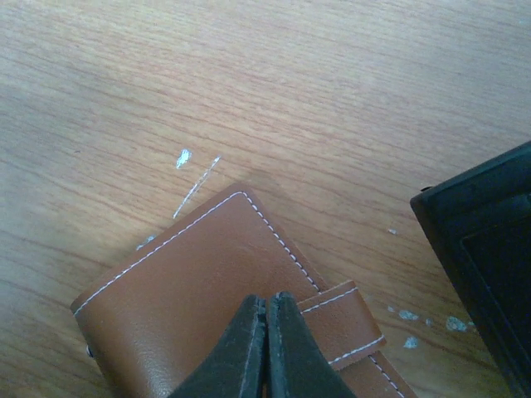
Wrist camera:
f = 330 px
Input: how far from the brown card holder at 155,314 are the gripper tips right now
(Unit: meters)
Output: 0.045 m
